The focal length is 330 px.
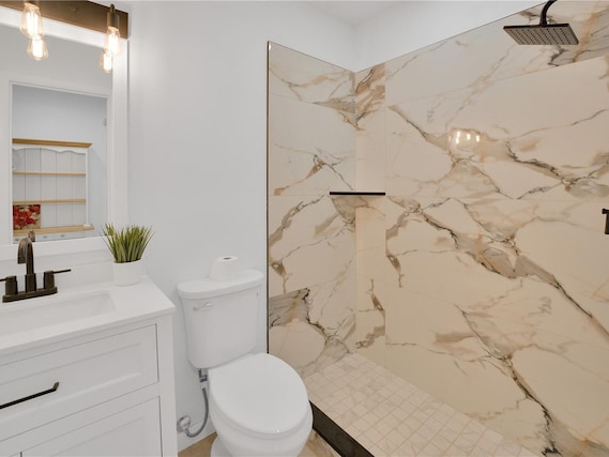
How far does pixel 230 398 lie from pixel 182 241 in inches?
29.9

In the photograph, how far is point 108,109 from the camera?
4.67 ft

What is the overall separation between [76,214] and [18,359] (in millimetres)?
692

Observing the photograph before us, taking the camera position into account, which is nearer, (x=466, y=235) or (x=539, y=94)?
(x=539, y=94)

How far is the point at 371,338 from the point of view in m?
2.39

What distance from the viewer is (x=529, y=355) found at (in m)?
1.61

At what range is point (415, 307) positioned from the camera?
6.84ft

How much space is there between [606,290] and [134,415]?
6.23ft

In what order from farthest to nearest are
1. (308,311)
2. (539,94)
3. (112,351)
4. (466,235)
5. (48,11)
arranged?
1. (308,311)
2. (466,235)
3. (539,94)
4. (48,11)
5. (112,351)

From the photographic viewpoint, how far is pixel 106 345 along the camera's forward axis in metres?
1.00

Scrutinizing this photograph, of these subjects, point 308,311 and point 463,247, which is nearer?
point 463,247

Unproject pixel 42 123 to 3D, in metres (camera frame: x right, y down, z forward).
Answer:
(-1.04, -0.42, 1.30)

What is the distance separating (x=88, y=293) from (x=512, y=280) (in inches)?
76.4

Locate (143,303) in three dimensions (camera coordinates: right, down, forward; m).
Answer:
(-0.56, 0.26, 1.14)

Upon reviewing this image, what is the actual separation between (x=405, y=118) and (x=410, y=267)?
953 millimetres

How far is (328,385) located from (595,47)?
2.23 meters

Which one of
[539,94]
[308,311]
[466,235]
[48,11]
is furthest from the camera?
[308,311]

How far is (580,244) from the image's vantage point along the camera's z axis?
1.43m

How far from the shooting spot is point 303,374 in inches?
85.6

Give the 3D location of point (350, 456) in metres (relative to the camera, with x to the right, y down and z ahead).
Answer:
(0.23, 1.13, 1.60)

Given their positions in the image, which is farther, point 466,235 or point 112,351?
point 466,235

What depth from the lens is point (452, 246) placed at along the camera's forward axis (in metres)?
1.88

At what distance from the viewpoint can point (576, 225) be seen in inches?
56.7
